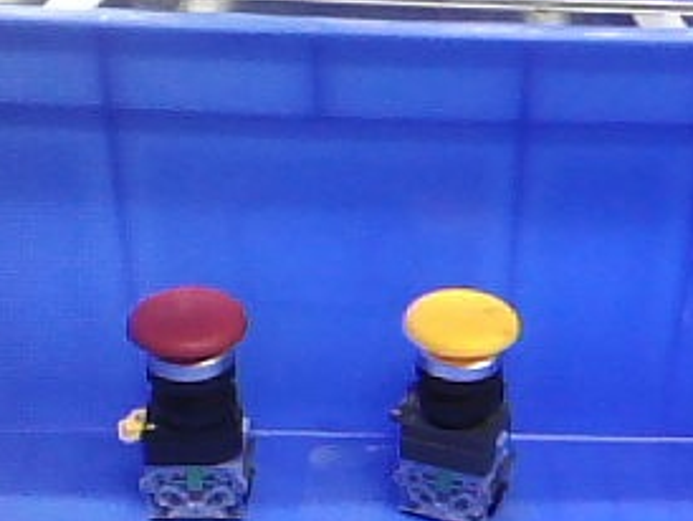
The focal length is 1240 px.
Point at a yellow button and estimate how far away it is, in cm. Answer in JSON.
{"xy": [459, 327], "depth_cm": 39.6}
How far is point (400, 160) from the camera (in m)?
0.414
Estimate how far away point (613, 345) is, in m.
0.452
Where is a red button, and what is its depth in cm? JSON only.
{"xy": [185, 322], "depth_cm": 39.2}
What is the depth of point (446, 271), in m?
0.436
